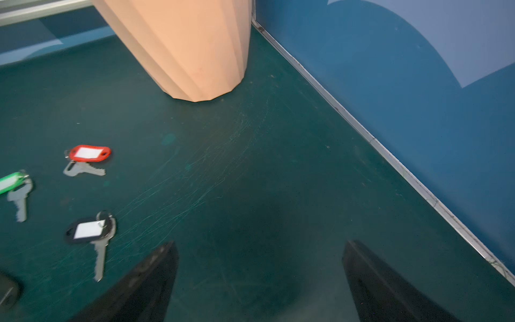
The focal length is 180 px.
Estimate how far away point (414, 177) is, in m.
0.227
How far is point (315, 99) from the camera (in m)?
0.301
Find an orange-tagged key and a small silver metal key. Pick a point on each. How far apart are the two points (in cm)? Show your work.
Orange-tagged key: at (83, 153), depth ≈ 24.6 cm
Small silver metal key: at (76, 168), depth ≈ 23.9 cm
Difference across the image ≈ 1.9 cm
Depth difference = 24.6 - 23.9 = 0.7 cm
Total distance = sqrt(difference across the image^2 + depth difference^2) = sqrt(1.9^2 + 0.7^2) = 2.0 cm
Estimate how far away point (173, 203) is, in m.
0.215
